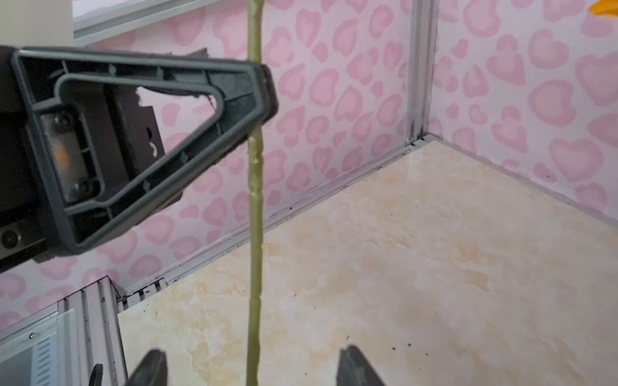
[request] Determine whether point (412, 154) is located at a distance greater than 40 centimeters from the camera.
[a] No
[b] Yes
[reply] [b]
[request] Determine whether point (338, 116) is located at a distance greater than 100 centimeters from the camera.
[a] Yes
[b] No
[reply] [b]
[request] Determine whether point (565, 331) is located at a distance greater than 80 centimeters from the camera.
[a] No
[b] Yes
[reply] [a]
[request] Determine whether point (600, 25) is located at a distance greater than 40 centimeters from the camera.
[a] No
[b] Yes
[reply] [b]
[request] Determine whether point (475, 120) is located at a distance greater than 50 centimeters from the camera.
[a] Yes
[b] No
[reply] [a]
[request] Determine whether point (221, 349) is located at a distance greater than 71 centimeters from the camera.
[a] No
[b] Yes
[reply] [a]
